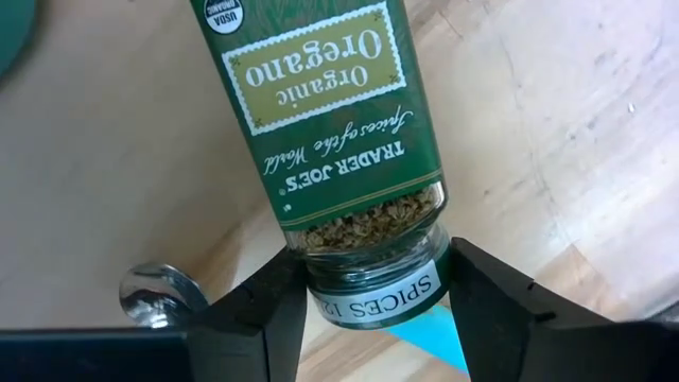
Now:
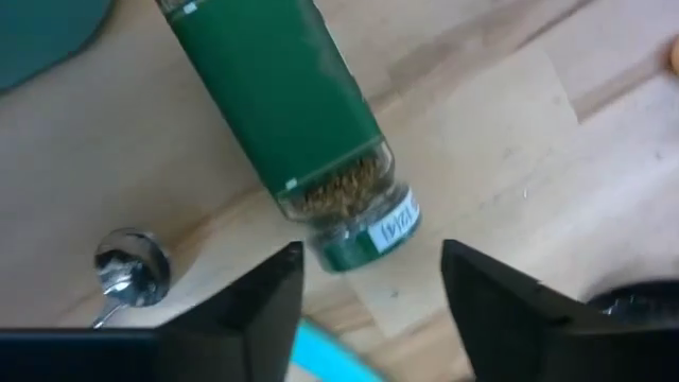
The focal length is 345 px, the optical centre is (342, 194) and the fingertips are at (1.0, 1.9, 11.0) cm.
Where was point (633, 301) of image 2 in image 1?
out of view
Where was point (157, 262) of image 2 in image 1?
[189, 296]
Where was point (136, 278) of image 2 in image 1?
[173, 315]
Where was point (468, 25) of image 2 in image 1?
out of view
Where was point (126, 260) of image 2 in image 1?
[155, 299]
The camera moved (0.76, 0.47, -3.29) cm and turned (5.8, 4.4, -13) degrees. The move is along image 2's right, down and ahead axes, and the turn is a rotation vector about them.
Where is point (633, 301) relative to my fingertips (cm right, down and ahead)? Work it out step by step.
Same point in image 1: out of view, so can't triangulate
Depth by eye ≈ 15.9 cm
Right of the camera ≈ 13.6 cm
Down from the camera ≈ 5.0 cm
From the fingertips = (right, down, depth) − fingertips = (13.6, 5.0, 15.9) − (1.0, 1.9, 11.0) = (12.6, 3.1, 4.9) cm
Between the fingers? no
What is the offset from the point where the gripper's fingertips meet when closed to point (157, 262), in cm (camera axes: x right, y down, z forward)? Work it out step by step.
Same point in image 1: (189, 296)
Lens distortion: small
Without the rotation = (189, 296) rotated by (-5.8, -4.4, 13) degrees = (126, 297)
Disparity in y = 297 − 262 = 35 px
Pixels from centre = 297 − 194 = 103 px
Depth = (focal length × move down − pixels from centre × move ahead) / disparity = (345 × 0.47 − 103 × (-3.29)) / 35 = (162.15 − (-338.87)) / 35 = 501.02 / 35 = 14.3 cm
Right of the camera = (x − centre x) × depth / focal length = (157 − 342) × 14.3 / 345 = -7.7 cm
Down from the camera = (y − centre y) × depth / focal length = (262 − 194) × 14.3 / 345 = 2.8 cm
From the fingertips = (right, down, depth) − fingertips = (-7.7, 2.8, 14.3) − (1.0, 1.9, 11.0) = (-8.7, 0.9, 3.3) cm
Between the fingers? no
